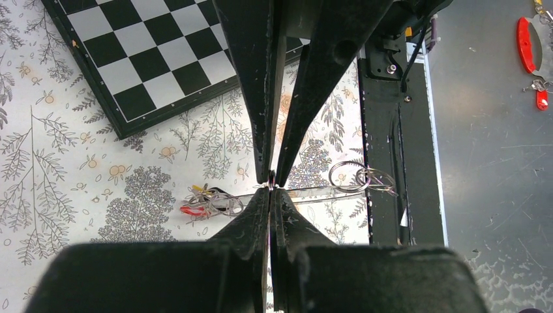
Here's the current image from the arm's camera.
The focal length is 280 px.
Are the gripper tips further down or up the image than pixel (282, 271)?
up

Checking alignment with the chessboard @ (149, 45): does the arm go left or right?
left

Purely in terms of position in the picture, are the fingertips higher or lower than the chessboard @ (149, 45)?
lower

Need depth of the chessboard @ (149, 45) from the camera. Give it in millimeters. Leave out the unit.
335

